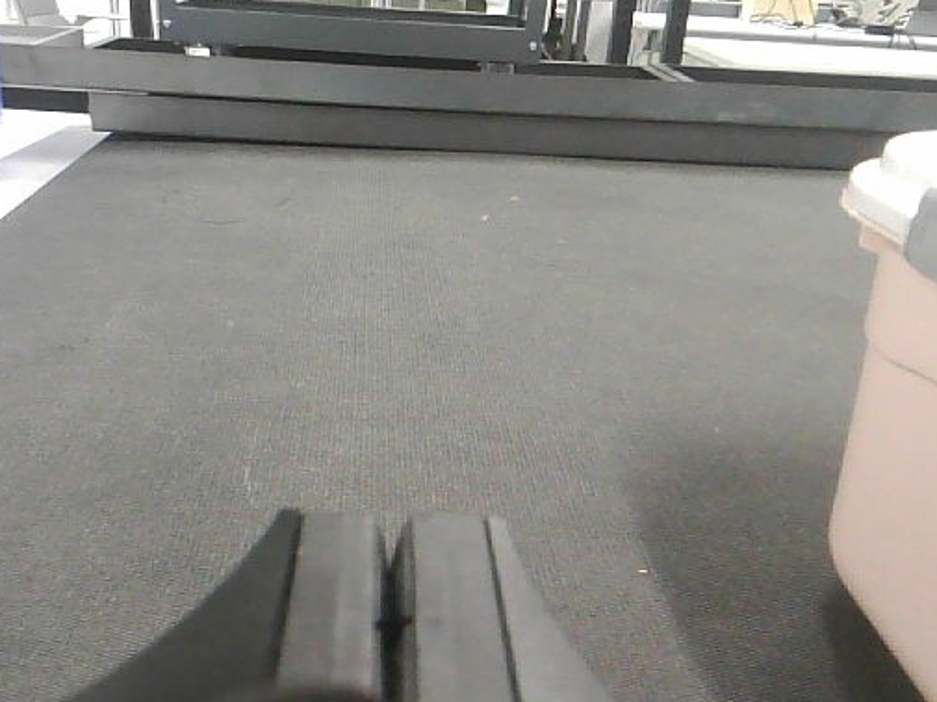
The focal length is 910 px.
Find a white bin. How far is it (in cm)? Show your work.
Position in the image: (908, 513)
Endpoints: (907, 134), (907, 671)
Size in pixels = 671 - 134 = 537 px
Physical size ≈ 17.2 cm
Depth = focal length × physical size / size in pixels = 910 × 17.2 / 537 = 29.1 cm
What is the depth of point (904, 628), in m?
0.286
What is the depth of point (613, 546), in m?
0.361
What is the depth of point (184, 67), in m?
0.904
